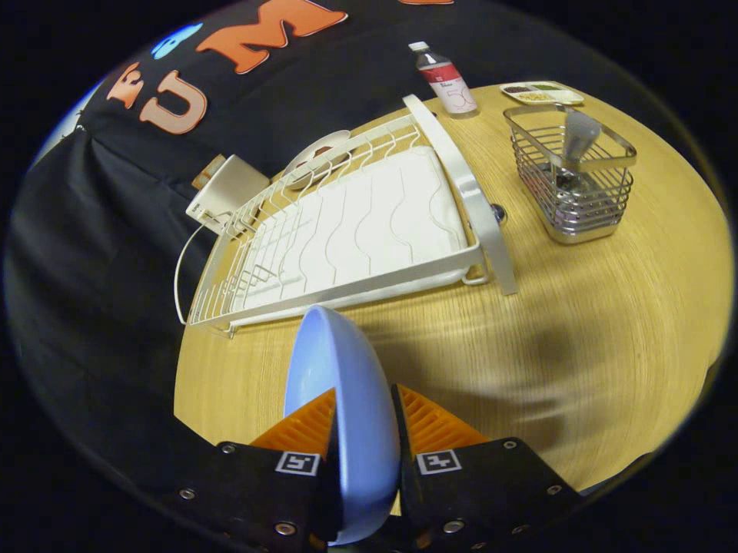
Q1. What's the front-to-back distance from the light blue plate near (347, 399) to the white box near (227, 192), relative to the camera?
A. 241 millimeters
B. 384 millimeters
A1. B.

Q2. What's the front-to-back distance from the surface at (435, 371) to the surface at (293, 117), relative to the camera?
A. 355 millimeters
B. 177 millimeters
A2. A.

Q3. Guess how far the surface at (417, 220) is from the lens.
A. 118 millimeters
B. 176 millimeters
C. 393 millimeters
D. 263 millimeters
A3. D.

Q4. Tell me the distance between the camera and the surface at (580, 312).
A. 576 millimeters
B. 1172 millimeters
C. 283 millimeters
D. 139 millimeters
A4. D.

